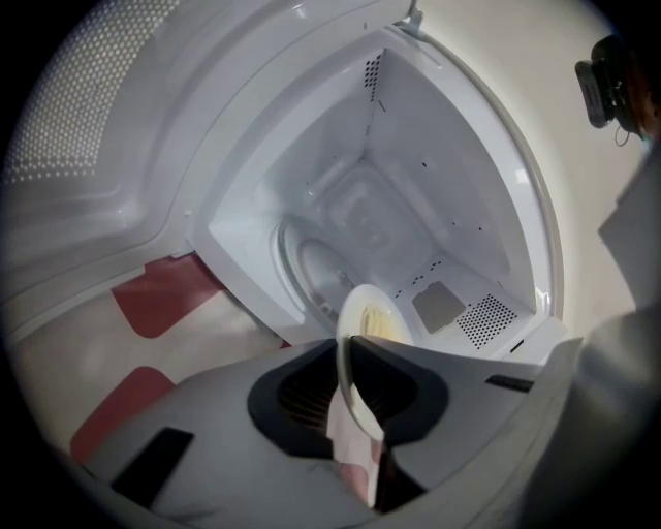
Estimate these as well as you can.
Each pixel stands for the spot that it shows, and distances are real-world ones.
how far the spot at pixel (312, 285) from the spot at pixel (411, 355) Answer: approximately 10 centimeters
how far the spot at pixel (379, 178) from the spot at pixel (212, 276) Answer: approximately 32 centimeters
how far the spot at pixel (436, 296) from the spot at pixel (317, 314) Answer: approximately 23 centimeters
